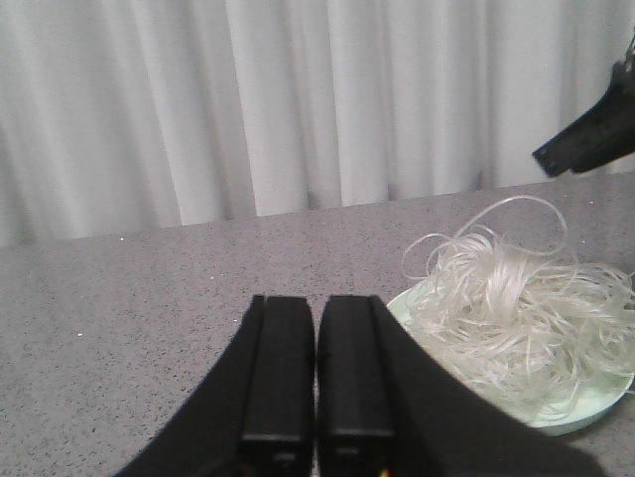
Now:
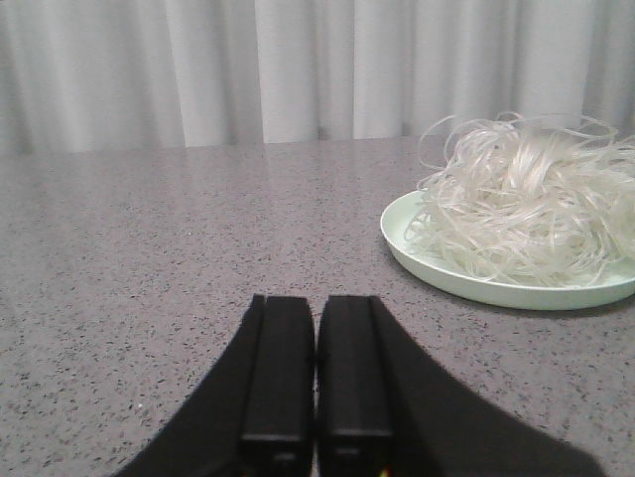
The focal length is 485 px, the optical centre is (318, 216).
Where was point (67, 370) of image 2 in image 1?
out of view
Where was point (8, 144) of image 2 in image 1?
[9, 232]
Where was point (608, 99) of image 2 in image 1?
hidden
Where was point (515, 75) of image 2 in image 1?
[491, 133]
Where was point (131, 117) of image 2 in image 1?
[127, 198]
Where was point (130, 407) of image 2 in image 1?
out of view
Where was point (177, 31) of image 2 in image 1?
[166, 119]
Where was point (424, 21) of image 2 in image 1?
[401, 91]
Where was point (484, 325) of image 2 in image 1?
hidden
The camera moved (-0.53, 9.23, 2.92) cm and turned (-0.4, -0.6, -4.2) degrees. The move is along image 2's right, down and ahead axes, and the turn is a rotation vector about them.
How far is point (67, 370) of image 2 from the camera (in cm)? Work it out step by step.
Match in image 1: out of view, so can't triangulate
Depth: about 25.3 cm
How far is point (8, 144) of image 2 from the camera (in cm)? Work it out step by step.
Match in image 1: (9, 232)
Lens distortion: small
Without the rotation = (9, 232) rotated by (0.4, 0.6, 4.2) degrees = (16, 206)
Disparity in y = 206 - 144 = 62 px
Pixels from centre = 206 - 216 = -10 px
Depth = (focal length * move down - pixels from centre * move ahead) / disparity = (485 * 9.23 - (-10) * 2.92) / 62 = (4476.55 - (-29.2)) / 62 = 4505.75 / 62 = 72.7 cm
